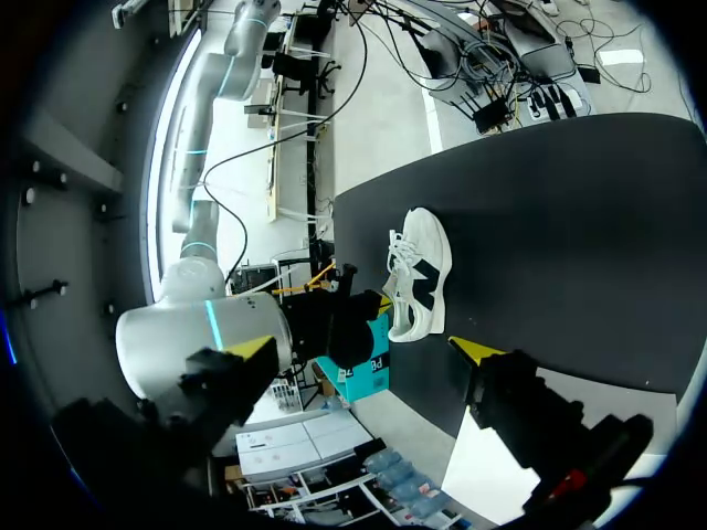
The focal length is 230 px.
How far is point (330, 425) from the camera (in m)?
2.725
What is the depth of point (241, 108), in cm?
279.5
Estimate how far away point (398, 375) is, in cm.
66.3
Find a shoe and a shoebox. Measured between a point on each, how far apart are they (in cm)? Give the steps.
Shoe: at (418, 251), depth ~ 45.5 cm
Shoebox: at (369, 378), depth ~ 66.5 cm
Difference in the image plane ~ 39.9 cm
Depth difference = 66.5 - 45.5 = 21.0 cm
Straight-line distance = sqrt(difference in the image plane**2 + depth difference**2) = sqrt(39.9**2 + 21.0**2) = 45.1 cm
